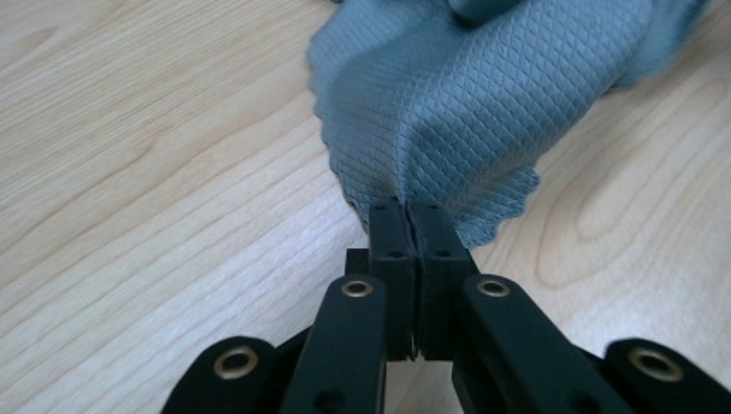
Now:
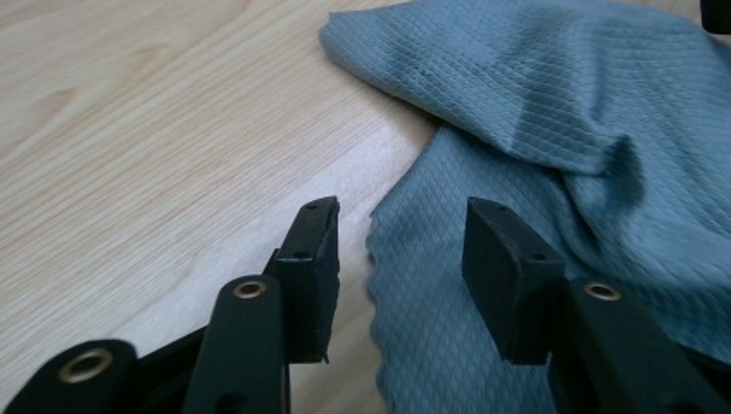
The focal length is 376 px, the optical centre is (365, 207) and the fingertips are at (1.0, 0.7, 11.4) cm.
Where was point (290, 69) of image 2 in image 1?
[245, 5]
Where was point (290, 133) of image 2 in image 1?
[242, 48]
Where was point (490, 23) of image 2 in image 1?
out of view
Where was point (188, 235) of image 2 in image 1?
[151, 123]
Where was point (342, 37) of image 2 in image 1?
out of view
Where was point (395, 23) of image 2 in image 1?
out of view
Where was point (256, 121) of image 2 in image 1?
[213, 42]
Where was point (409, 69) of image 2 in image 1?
out of view
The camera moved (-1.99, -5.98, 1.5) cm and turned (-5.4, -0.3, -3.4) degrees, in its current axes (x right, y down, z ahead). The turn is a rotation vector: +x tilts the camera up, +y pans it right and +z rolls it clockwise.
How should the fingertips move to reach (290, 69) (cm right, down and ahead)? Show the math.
In image 1: (245, 5)
Lens distortion: small
Corrected for the turn = (245, 5) rotated by (5.4, 0.3, 3.4) degrees = (254, -50)
Disparity in y = -50 - 69 = -119 px
Pixels from centre = -50 - 207 = -257 px
Depth = (focal length * move down - pixels from centre * move ahead) / disparity = (376 * (-5.98) - (-257) * 1.5) / (-119) = (-2248.48 - (-385.5)) / (-119) = -1862.98 / (-119) = 15.7 cm
Right of the camera = (x - centre x) * depth / focal length = (290 - 365) * 15.7 / 376 = -3.1 cm
Down from the camera = (y - centre y) * depth / focal length = (69 - 207) * 15.7 / 376 = -5.8 cm
Offset = (right, down, depth) - fingertips = (-3.1, -5.8, 15.7) - (1.0, 0.7, 11.4) = (-4.1, -6.5, 4.3) cm
Between the fingers? no
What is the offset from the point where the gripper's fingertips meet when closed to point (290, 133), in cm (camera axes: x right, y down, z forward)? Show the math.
In image 1: (242, 48)
Lens distortion: small
Corrected for the turn = (242, 48) rotated by (5.4, 0.3, 3.4) degrees = (250, -3)
Disparity in y = -3 - 133 = -136 px
Pixels from centre = -3 - 207 = -210 px
Depth = (focal length * move down - pixels from centre * move ahead) / disparity = (376 * (-5.98) - (-210) * 1.5) / (-136) = (-2248.48 - (-315)) / (-136) = -1933.48 / (-136) = 14.2 cm
Right of the camera = (x - centre x) * depth / focal length = (290 - 365) * 14.2 / 376 = -2.8 cm
Down from the camera = (y - centre y) * depth / focal length = (133 - 207) * 14.2 / 376 = -2.8 cm
Offset = (right, down, depth) - fingertips = (-2.8, -2.8, 14.2) - (1.0, 0.7, 11.4) = (-3.8, -3.5, 2.8) cm
Between the fingers? no
